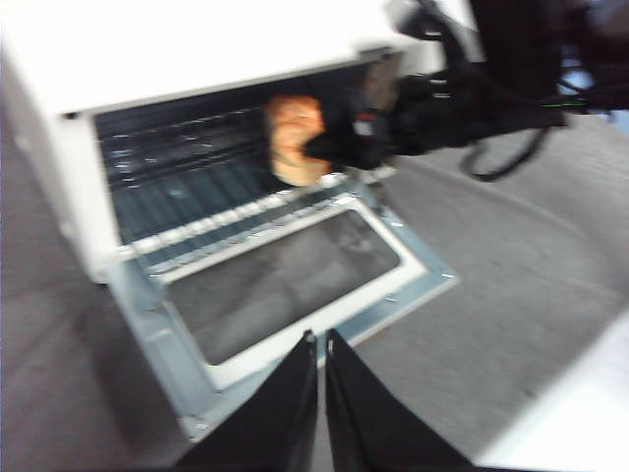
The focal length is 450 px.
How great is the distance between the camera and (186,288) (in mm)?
425

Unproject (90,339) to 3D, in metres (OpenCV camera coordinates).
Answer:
(-0.192, 0.086, 0.374)

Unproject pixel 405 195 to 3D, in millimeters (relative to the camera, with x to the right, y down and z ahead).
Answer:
(110, -55, 590)

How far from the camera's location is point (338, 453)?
0.093 metres

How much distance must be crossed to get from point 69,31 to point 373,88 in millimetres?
261

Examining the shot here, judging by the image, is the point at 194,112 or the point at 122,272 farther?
the point at 194,112

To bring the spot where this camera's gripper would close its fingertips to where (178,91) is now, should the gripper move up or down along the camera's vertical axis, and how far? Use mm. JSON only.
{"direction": "up", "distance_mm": 123}

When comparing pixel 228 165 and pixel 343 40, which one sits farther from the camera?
pixel 228 165

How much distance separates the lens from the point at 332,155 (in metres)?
0.433

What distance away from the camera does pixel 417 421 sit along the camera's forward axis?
0.075 m

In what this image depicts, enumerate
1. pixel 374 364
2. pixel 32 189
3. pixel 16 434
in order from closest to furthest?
1. pixel 16 434
2. pixel 374 364
3. pixel 32 189

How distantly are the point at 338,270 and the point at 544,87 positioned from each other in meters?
0.264

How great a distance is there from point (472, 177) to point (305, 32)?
0.375 meters

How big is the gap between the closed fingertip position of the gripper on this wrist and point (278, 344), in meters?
0.252

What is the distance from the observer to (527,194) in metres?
0.649

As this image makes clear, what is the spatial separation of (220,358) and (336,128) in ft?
0.767

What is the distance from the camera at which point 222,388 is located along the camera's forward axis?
0.330 meters

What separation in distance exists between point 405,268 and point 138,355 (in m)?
0.261

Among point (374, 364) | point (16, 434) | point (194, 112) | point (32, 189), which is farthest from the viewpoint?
point (194, 112)

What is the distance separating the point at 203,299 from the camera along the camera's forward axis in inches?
16.61

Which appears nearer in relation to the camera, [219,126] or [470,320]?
[470,320]

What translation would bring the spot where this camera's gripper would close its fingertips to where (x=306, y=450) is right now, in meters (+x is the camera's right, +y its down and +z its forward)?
(-0.004, 0.016, -0.028)

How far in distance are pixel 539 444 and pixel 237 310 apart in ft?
0.982

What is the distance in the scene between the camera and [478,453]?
1.262 feet

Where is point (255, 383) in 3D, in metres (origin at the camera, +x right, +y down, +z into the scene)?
(-0.050, 0.111, 0.337)

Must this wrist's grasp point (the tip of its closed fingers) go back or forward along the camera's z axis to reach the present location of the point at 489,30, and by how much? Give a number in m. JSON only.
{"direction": "forward", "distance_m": 0.167}

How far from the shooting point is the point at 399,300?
421 millimetres
